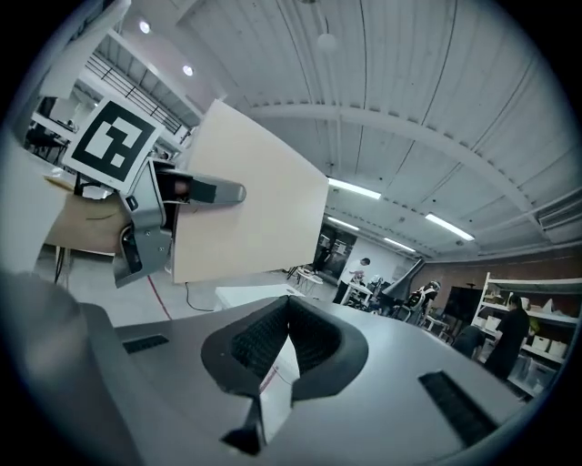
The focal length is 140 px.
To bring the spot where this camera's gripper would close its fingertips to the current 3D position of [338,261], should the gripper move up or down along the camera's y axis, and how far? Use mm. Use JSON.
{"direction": "down", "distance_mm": 1215}

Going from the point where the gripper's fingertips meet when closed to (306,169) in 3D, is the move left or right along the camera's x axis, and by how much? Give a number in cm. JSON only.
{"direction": "right", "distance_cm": 4.4}

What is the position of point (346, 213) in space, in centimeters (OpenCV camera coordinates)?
(212.9, -66.3, 510.3)

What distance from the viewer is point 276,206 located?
26.3 centimetres

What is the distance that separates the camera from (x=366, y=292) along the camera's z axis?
304.3 centimetres

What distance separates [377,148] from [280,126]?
73.21 inches

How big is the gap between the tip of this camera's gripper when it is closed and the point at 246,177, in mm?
179

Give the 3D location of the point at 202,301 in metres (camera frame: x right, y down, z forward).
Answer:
(-1.143, 0.917, 1.474)

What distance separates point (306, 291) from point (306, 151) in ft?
11.868

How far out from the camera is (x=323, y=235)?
222.60 inches

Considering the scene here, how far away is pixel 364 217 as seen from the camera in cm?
462.6

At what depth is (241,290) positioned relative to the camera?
25.89 inches

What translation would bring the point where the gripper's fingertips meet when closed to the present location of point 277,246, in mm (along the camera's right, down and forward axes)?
(-21, -20, 184)

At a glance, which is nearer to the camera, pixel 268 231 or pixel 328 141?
pixel 268 231

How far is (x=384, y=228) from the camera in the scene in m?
4.572

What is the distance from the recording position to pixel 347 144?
2089 millimetres

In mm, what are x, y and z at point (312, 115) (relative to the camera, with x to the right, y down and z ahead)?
(306, -1661, 1627)

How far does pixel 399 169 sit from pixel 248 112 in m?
3.009

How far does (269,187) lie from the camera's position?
24.1cm

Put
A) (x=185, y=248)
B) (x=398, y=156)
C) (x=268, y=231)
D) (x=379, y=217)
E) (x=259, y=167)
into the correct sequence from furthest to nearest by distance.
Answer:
(x=379, y=217) > (x=398, y=156) > (x=268, y=231) > (x=259, y=167) > (x=185, y=248)

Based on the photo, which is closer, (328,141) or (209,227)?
(209,227)

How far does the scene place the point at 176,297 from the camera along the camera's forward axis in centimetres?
127.0

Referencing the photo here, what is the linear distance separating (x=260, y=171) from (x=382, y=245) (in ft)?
20.321

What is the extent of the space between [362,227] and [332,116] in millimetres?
4259

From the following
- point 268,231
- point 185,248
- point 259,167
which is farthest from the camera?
point 268,231

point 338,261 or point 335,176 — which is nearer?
point 335,176

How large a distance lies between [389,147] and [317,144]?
1.324m
